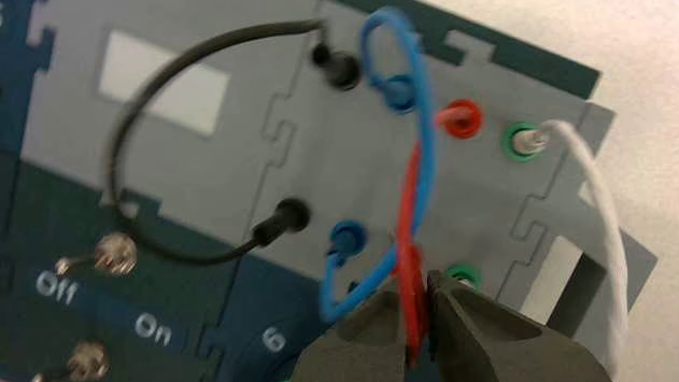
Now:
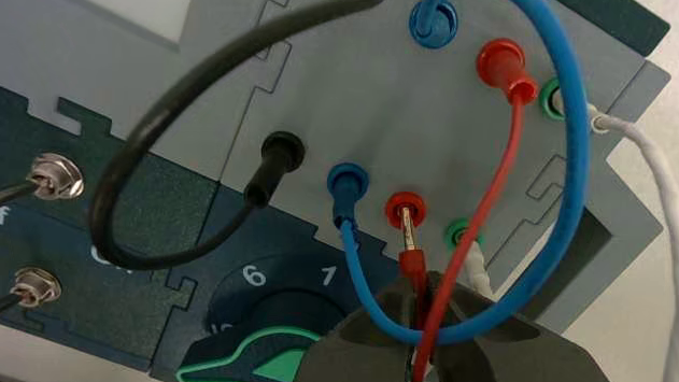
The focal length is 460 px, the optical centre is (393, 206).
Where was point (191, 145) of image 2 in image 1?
[220, 220]
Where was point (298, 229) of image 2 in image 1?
[308, 289]
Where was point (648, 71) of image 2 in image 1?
[593, 111]
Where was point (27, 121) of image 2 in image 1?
[97, 211]
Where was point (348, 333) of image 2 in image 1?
on the gripper
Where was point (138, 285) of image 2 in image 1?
[172, 359]
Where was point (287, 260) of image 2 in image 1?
[302, 322]
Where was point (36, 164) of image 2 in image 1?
[100, 242]
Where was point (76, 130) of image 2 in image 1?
[133, 215]
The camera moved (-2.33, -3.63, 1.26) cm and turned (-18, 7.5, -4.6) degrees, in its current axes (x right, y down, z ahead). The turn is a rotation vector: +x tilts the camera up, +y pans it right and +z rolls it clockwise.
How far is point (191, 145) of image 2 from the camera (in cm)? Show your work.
Same point in image 1: (220, 220)
Lens distortion: small
With the camera's turn undone = (220, 220) rotated by (18, -7.5, 4.6) degrees = (142, 49)
Parallax in y = 49 - 145 = -96 px
Pixels from centre = 49 - 206 = -157 px
Depth = (focal length × move down - pixels from centre × move ahead) / parallax = (460 × (-3.63) - (-157) × 1.26) / (-96) = (-1669.8 - (-197.82)) / (-96) = -1471.98 / (-96) = 15.3 cm
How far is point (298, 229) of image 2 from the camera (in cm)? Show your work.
Same point in image 1: (308, 289)
Lens distortion: small
With the camera's turn undone = (308, 289) rotated by (18, -7.5, 4.6) degrees = (243, 134)
Parallax in y = 134 - 229 = -95 px
Pixels from centre = 134 - 206 = -72 px
Depth = (focal length × move down - pixels from centre × move ahead) / parallax = (460 × (-3.63) - (-72) × 1.26) / (-95) = (-1669.8 - (-90.72)) / (-95) = -1579.08 / (-95) = 16.6 cm
